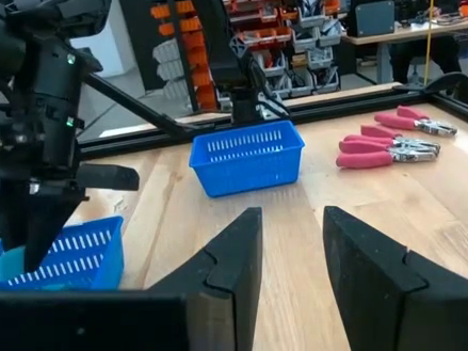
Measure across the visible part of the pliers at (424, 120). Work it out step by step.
Physical size ≈ 12.4 cm
Edge pixels: (378, 113), (453, 126)
Size in pixels = √((453 − 378)² + (126 − 113)²) = 76 px
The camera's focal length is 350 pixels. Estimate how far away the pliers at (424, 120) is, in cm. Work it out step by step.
Depth = focal length × physical size ÷ size in pixels = 350 × 12.4 ÷ 76 = 57.1 cm
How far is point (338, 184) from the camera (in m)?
0.459
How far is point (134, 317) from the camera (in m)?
0.036
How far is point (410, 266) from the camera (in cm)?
6.7
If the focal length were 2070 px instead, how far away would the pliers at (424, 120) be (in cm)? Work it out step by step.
Depth = focal length × physical size ÷ size in pixels = 2070 × 12.4 ÷ 76 = 337.7 cm
